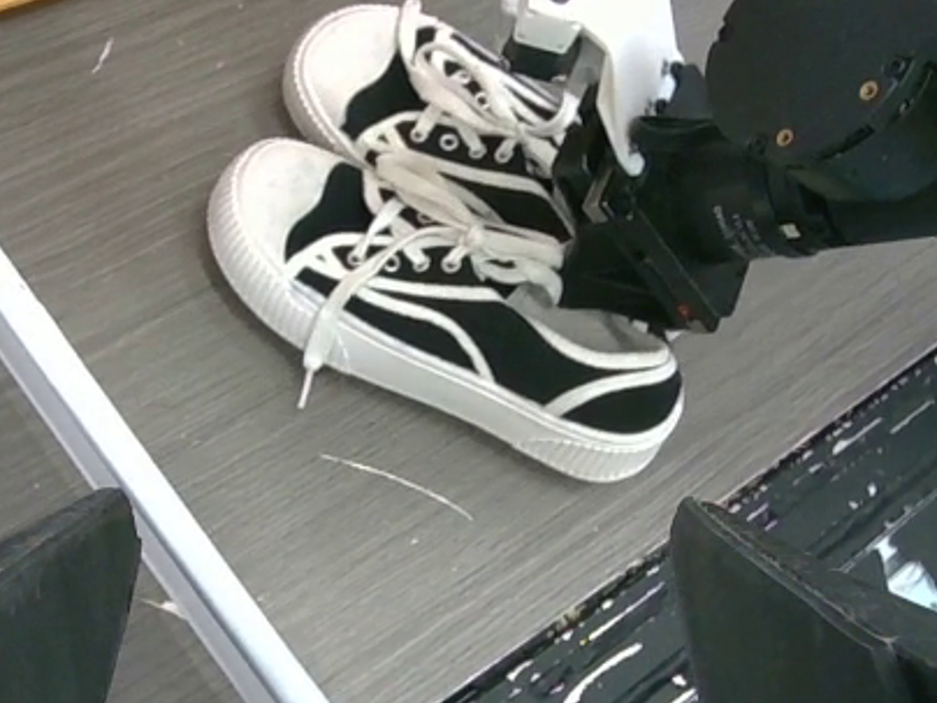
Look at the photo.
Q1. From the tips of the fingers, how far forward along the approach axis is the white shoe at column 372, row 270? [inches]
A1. About 9.1 inches.

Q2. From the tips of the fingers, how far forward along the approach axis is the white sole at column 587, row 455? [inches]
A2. About 6.9 inches.

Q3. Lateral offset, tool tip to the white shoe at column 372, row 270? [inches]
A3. Close to 0.7 inches to the left.

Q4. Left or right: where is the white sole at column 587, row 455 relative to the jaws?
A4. Right for the white sole at column 587, row 455.

